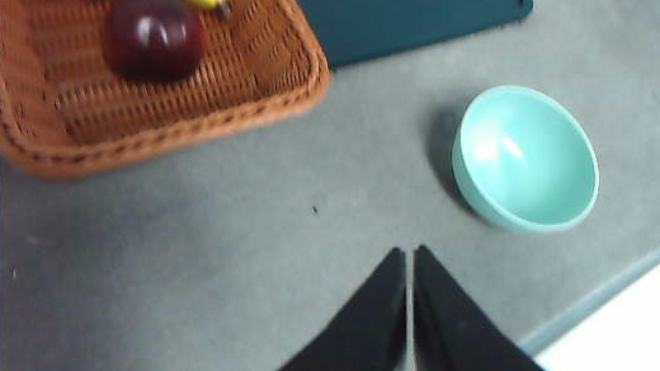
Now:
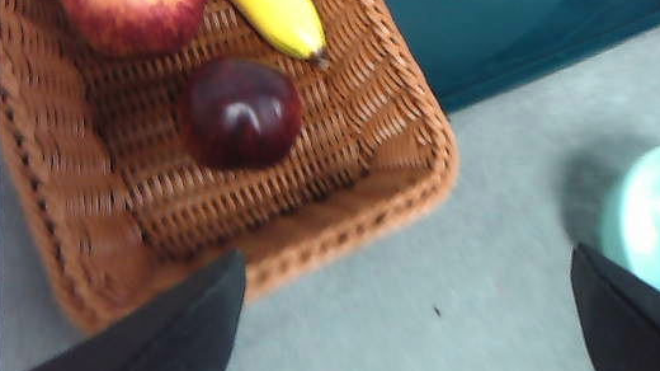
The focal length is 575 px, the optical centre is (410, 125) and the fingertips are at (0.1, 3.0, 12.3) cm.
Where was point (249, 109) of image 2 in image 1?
[159, 23]
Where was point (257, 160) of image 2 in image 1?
[165, 73]
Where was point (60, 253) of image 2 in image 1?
out of view
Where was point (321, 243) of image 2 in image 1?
[209, 121]
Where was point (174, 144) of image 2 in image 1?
[99, 64]
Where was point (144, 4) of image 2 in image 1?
out of view
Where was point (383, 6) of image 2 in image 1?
out of view
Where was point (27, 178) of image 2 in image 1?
out of view
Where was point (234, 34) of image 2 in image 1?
out of view
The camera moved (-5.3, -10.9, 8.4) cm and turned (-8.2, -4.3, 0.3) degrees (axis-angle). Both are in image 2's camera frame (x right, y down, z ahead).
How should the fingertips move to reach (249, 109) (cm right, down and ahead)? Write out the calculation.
Same point in image 1: (159, 23)
Lens distortion: small
Without the rotation = (159, 23) rotated by (8.2, 4.3, -0.3) degrees = (200, -59)
Disparity in y = -59 - 109 = -168 px
Pixels from centre = -59 - 125 = -184 px
Depth = (focal length × move down - pixels from centre × move ahead) / disparity = (575 × (-10.9) - (-184) × 8.4) / (-168) = (-6267.5 - (-1545.6)) / (-168) = -4721.9 / (-168) = 28.1 cm
Right of the camera = (x - centre x) × depth / focal length = (249 - 410) × 28.1 / 575 = -7.9 cm
Down from the camera = (y - centre y) × depth / focal length = (109 - 125) × 28.1 / 575 = -0.8 cm
From the fingertips = (right, down, depth) - fingertips = (-7.9, -0.8, 28.1) - (0.1, 3.0, 12.3) = (-8.0, -3.8, 15.8) cm
Would the fingertips close on that exact spot? no
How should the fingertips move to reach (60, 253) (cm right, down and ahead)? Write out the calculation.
Same point in image 1: out of view, so can't triangulate
Estimated depth ≈ 24.3 cm
Right of the camera = (x - centre x) × depth / focal length = (60 - 410) × 24.3 / 575 = -14.8 cm
Down from the camera = (y - centre y) × depth / focal length = (253 - 125) × 24.3 / 575 = 5.4 cm
From the fingertips = (right, down, depth) - fingertips = (-14.8, 5.4, 24.3) - (0.1, 3.0, 12.3) = (-14.9, 2.4, 12.0) cm
Would the fingertips close on that exact spot? no
